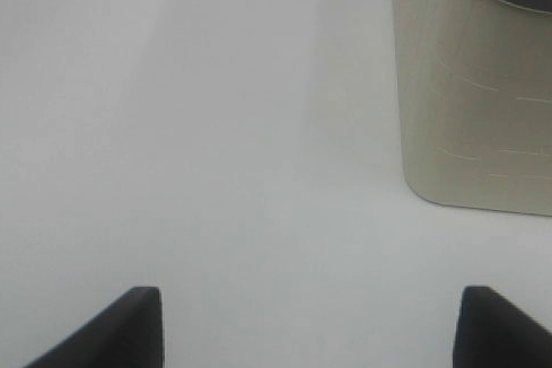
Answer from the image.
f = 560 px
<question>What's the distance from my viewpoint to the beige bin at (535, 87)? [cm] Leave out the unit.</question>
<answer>35.1</answer>
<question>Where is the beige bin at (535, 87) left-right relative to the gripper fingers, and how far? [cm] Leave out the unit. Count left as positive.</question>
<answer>-14.4</answer>
